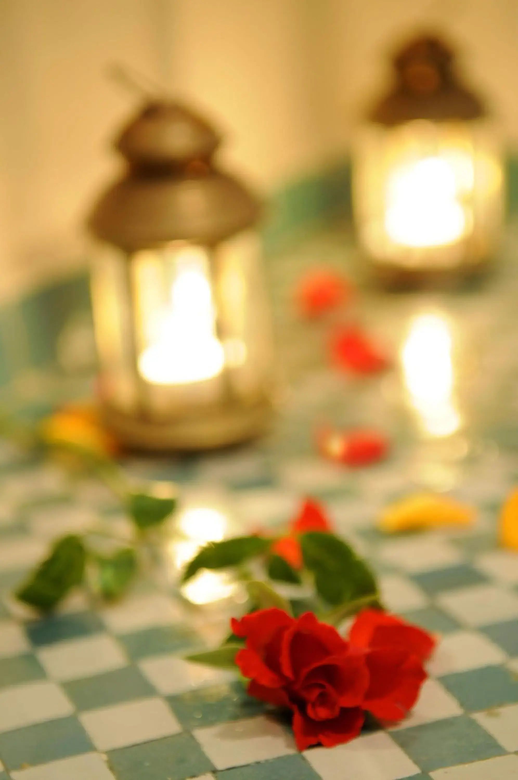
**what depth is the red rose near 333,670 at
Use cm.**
60.8 cm

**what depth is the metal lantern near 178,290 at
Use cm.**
84.3 cm

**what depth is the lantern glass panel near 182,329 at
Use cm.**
85.8 cm

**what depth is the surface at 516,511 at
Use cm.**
73.5 cm

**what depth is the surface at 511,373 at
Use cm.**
96.1 cm

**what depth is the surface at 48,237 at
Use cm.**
98.3 cm

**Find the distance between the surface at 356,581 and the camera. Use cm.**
65.1 cm

